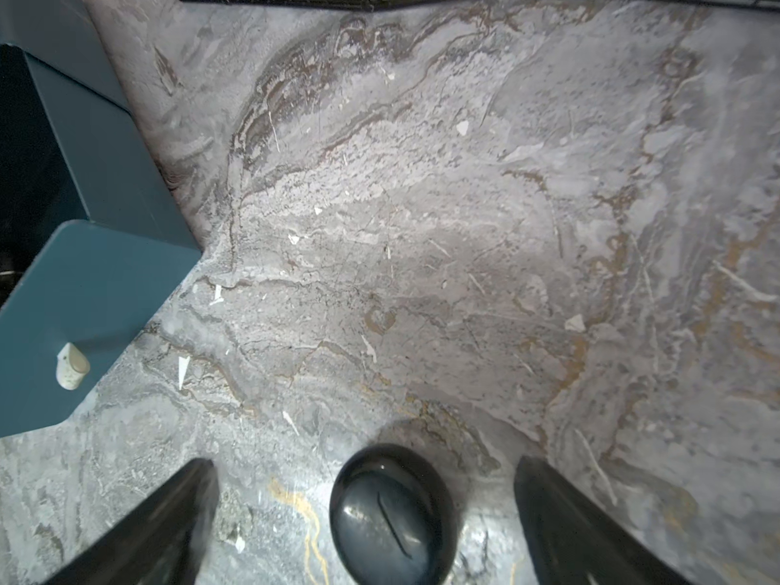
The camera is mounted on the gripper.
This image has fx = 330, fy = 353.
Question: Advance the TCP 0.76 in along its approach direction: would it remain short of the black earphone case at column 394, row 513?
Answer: No.

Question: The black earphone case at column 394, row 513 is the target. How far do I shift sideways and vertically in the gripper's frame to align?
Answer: Right 0.3 in and down 1.2 in.

